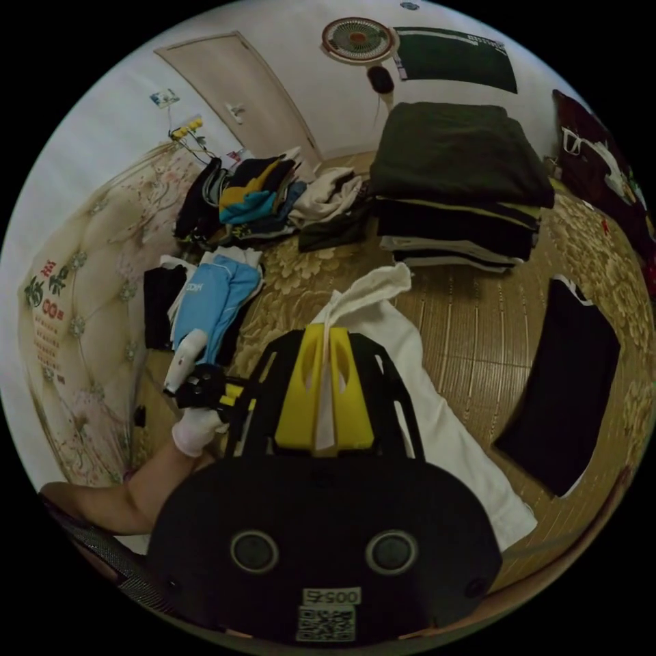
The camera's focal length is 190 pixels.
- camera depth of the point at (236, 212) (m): 0.506
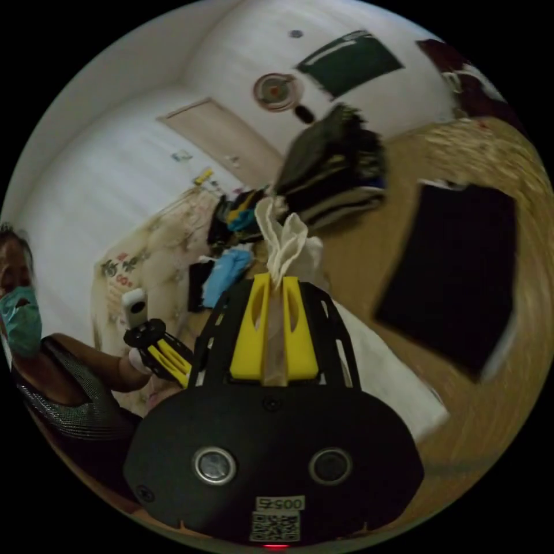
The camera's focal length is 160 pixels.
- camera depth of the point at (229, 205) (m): 1.120
